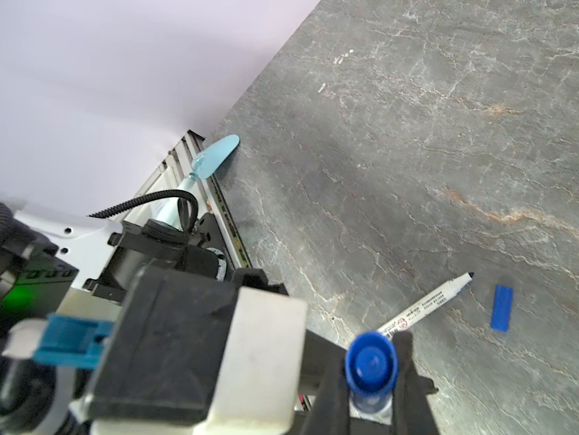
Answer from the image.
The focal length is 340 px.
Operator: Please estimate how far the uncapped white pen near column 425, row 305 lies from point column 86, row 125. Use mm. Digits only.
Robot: 628
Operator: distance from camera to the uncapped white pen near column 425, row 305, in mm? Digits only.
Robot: 304
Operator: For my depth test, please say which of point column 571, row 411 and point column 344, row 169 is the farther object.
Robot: point column 344, row 169
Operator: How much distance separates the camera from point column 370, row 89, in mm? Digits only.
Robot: 446
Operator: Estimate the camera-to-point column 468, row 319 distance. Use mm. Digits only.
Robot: 288
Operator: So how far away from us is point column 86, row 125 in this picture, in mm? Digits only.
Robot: 668
